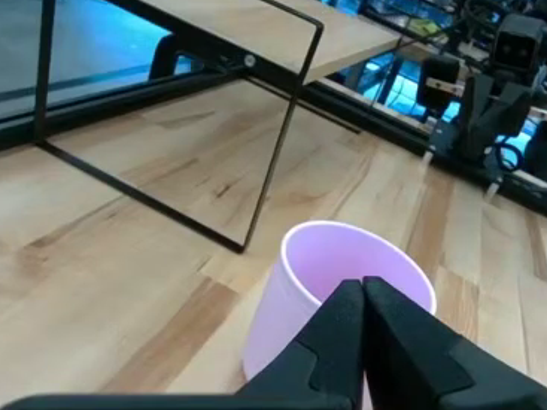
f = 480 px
<question>Can you measure the surface at (242,154) to the surface at (461,352)? In centimeters, please. Leave out the unit.</question>
<answer>49</answer>
<question>Straight-line distance, the surface at (45,175) to the surface at (523,245)? In centimeters, please. Leave out the unit.</question>
<answer>54</answer>
<question>Is the surface at (495,287) nearer to the point the photo was taken from than the surface at (45,175)?</question>
<answer>No.</answer>
<question>Give me the range from the camera to the surface at (242,154). In centimeters, please. Leave out the unit.</question>
<answer>54</answer>
